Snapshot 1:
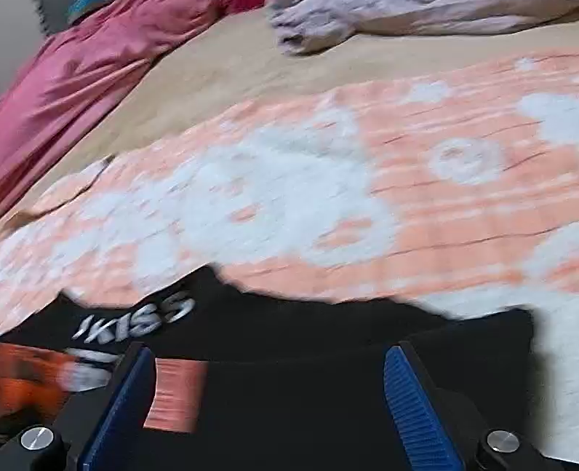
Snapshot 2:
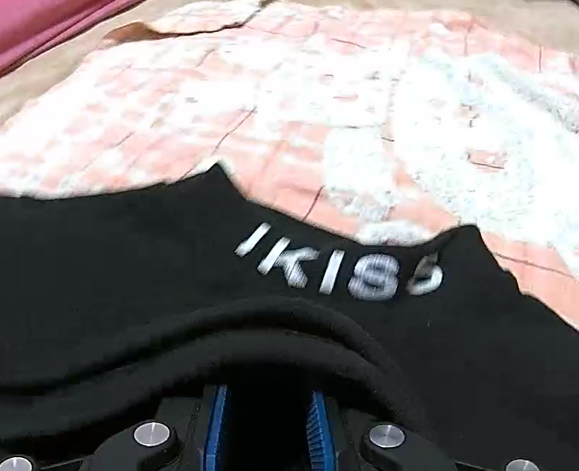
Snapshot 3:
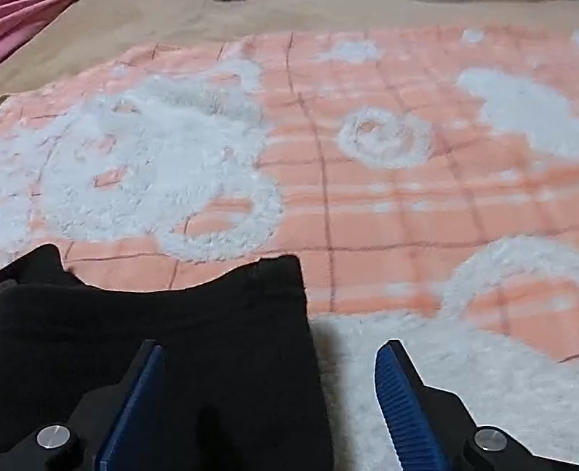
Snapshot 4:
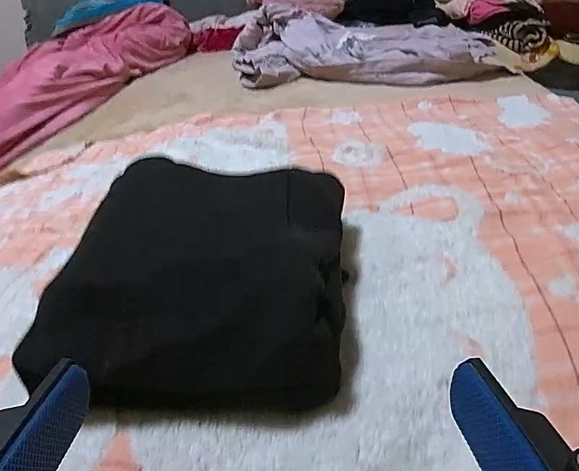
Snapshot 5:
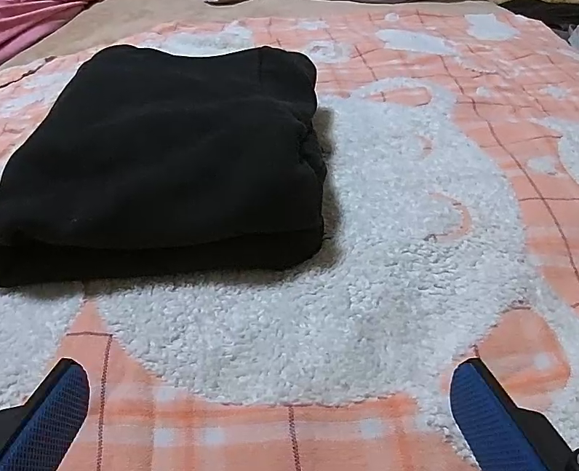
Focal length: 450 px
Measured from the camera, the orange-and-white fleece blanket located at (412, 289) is 8 inches away.
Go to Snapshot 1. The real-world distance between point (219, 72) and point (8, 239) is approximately 20 inches.
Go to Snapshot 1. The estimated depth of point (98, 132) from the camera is 32 inches.
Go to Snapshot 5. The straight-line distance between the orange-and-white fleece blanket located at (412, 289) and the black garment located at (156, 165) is 5 inches.
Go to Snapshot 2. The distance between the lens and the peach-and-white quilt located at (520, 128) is 11 inches.
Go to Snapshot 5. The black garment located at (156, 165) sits 8 inches from the camera.
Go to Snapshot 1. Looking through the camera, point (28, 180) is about 28 inches away.
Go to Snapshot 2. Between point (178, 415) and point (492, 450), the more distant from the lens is point (492, 450).
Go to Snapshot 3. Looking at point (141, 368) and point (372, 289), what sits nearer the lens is point (141, 368).
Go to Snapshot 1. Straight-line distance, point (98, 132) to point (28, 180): 7 inches.
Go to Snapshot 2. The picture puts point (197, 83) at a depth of 14 inches.
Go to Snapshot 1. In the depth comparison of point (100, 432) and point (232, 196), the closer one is point (100, 432).
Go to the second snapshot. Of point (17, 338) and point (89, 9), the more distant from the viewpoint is point (89, 9).
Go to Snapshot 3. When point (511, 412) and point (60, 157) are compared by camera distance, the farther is point (60, 157).
